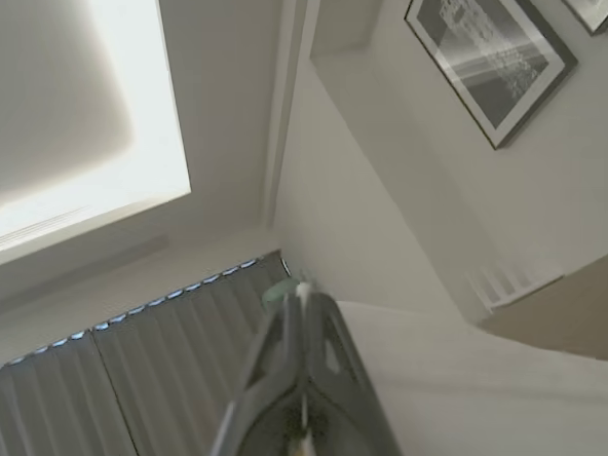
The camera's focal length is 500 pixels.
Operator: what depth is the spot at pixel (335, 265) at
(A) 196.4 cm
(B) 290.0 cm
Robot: (B)
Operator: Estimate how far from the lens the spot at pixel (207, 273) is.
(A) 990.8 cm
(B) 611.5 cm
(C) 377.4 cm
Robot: (C)
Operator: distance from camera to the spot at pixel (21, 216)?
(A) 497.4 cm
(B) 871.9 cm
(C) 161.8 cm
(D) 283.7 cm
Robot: (D)
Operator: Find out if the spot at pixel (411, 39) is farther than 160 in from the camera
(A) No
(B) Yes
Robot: (A)
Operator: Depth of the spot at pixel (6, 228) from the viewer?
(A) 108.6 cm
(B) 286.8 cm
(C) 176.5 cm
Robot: (B)
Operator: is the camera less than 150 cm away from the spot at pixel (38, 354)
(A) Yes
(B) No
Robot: (B)
